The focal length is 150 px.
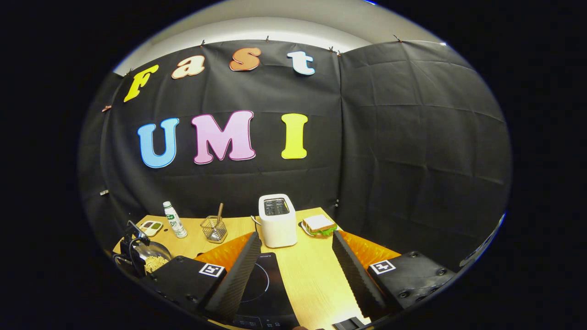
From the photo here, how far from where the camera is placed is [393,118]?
697 millimetres

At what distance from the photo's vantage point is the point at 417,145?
0.584 metres

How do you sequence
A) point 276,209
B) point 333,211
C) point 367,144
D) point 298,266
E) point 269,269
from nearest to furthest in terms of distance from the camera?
1. point 269,269
2. point 298,266
3. point 276,209
4. point 367,144
5. point 333,211

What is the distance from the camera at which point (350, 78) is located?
93.0cm

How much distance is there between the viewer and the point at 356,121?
0.956 meters

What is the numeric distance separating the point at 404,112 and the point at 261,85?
36.28 inches

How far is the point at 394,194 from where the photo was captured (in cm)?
72.5

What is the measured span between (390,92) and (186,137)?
131.3cm

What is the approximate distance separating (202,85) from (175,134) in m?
0.392

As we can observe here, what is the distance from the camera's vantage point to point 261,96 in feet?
2.760

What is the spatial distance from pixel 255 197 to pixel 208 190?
1.065 ft

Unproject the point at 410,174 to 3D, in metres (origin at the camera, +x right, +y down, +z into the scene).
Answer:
(0.644, 0.037, 0.635)

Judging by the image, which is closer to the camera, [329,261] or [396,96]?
[329,261]

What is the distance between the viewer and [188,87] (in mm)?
615

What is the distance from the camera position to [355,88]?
0.913m

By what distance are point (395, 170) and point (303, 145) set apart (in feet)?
2.108

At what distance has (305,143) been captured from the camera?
1.029 metres

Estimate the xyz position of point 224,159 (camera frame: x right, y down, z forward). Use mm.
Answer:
(-432, -68, 833)

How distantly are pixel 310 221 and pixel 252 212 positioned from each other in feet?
1.675

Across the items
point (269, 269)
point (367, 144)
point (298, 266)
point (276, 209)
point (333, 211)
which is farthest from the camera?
point (333, 211)

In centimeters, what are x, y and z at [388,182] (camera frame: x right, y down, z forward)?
(57.2, 9.5, 76.2)

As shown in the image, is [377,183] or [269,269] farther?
[377,183]

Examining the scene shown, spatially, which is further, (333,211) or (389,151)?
(333,211)
